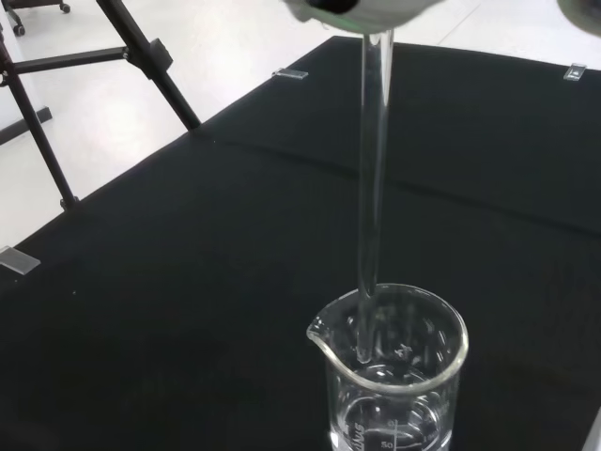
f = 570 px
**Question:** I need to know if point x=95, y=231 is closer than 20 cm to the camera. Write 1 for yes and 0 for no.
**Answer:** 0

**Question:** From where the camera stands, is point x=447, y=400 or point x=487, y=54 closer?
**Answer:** point x=447, y=400

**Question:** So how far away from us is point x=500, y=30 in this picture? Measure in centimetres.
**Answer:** 258.5

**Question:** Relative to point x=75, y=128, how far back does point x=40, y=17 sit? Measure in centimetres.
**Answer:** 115.1

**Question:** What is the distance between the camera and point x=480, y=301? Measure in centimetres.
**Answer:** 40.9

